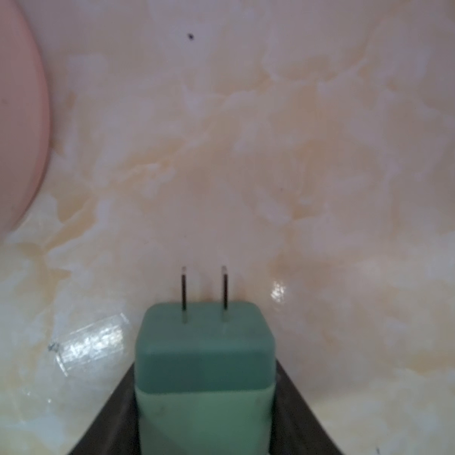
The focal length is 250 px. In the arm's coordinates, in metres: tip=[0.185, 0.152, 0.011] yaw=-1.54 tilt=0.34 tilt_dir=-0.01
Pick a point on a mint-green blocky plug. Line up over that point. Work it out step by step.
Mint-green blocky plug: pixel (206, 345)
Where the gripper would land: (204, 374)
Error right in the image ≈ 0.001 m
Error up in the image ≈ 0.023 m
Image right, in the arm's axes = (cos(yaw), sin(yaw)) = (cos(-1.54), sin(-1.54)) = (0.031, -1.000)
Image up, in the arm's axes = (-sin(yaw), cos(yaw)) = (1.000, 0.031)
Move = error right * image right + error up * image up = 0.001 * (0.031, -1.000) + 0.023 * (1.000, 0.031) = (0.023, 0.000) m
Goal = tip + move = (0.185, 0.152) + (0.023, 0.000) = (0.208, 0.152) m
Length of the move = sqrt(0.023^2 + 0.000^2) = 0.023 m
Lined up already (within 0.02 m)? 0.023 >= 0.02, so no
